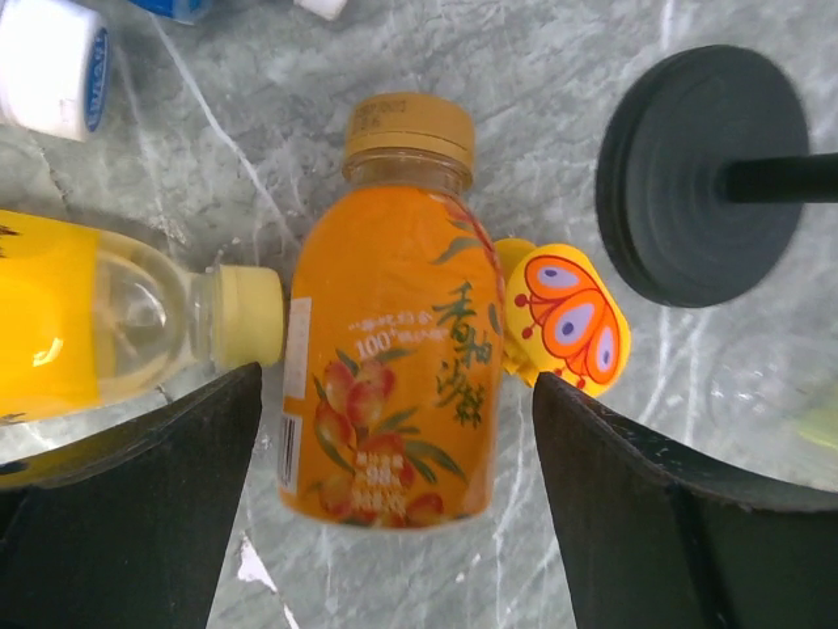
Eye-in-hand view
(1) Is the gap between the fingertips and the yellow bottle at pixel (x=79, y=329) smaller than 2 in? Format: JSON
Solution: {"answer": false}
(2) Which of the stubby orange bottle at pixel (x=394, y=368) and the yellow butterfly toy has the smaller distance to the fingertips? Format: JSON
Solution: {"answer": "stubby orange bottle"}
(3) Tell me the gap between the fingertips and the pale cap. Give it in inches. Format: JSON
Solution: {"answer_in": 1.8}
